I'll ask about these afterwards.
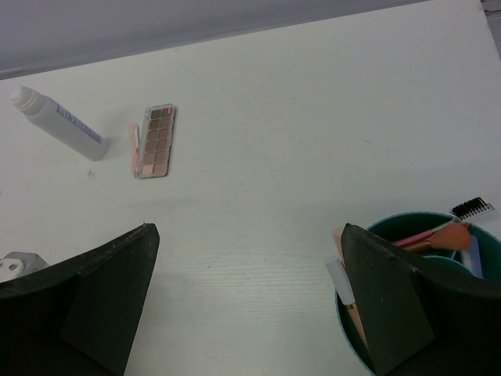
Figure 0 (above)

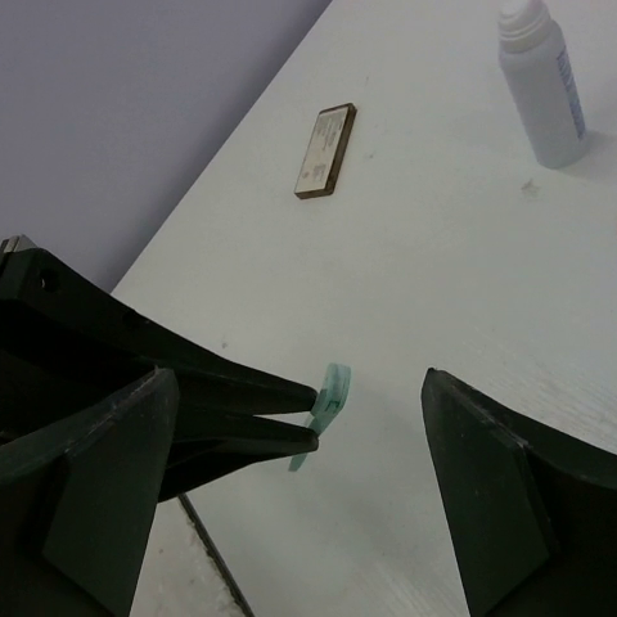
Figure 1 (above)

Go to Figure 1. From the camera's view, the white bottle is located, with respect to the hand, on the right.
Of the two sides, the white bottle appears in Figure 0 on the left.
